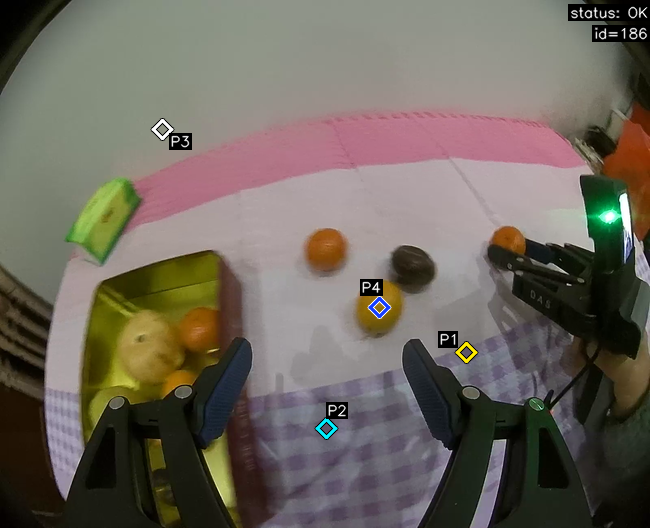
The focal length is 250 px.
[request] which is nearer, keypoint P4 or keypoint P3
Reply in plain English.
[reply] Keypoint P4, by the look of it.
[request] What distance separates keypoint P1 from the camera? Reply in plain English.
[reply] Maybe 17.5 cm.
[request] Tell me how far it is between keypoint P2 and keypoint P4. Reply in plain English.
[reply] approx 9.9 cm
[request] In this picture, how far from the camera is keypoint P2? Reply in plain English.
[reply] Maybe 15.8 cm.
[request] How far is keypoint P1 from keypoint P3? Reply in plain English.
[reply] Estimated: 51.3 cm.
